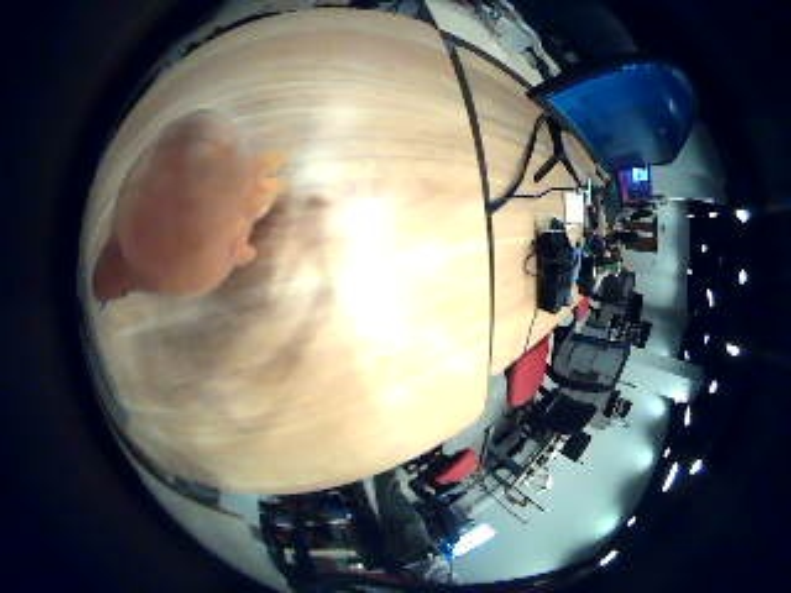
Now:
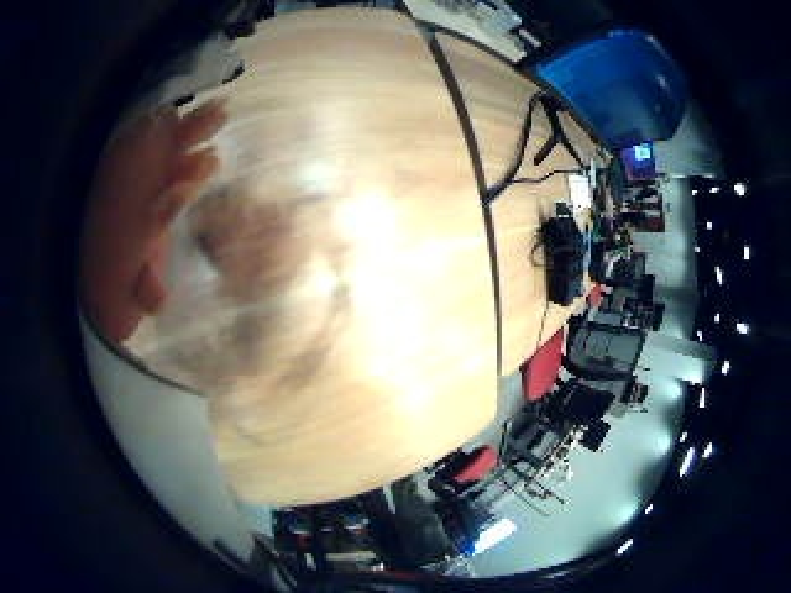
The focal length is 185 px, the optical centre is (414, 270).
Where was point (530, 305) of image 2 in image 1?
[519, 310]
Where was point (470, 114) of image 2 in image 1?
[481, 129]
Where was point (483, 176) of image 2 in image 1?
[488, 187]
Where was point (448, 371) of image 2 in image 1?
[444, 362]
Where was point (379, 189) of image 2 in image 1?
[400, 193]
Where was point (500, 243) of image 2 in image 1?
[497, 250]
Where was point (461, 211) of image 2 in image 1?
[466, 219]
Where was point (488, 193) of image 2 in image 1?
[490, 205]
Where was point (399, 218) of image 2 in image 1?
[414, 221]
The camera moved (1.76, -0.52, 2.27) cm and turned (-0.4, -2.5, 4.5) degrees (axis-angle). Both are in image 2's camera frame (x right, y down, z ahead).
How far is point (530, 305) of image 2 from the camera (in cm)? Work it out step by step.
Same point in image 1: (519, 310)
Lens distortion: too large to triangulate
Depth by eye: about 33.4 cm
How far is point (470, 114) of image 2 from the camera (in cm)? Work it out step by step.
Same point in image 1: (481, 129)
Lens distortion: too large to triangulate
Depth by eye: about 23.5 cm
